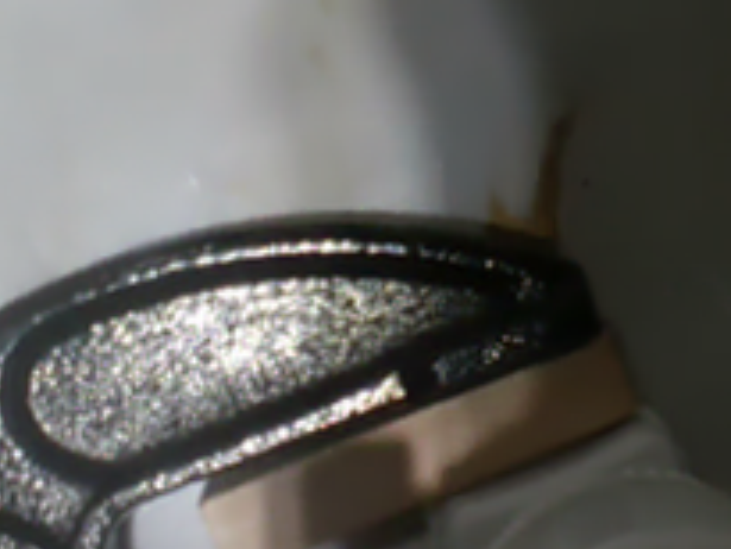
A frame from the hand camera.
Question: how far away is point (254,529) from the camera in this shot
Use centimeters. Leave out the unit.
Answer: 27.3

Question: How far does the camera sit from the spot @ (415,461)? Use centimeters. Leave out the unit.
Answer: 27.3

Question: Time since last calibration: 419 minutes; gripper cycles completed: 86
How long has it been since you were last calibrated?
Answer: 419 minutes

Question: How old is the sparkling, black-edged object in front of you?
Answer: Can't tell from the photo.

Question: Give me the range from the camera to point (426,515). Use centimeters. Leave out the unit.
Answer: 27.8

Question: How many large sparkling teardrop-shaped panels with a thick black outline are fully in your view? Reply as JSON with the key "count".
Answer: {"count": 1}

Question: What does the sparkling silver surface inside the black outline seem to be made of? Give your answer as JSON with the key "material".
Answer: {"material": "glitter"}

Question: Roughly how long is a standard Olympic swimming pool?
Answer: 50 metres

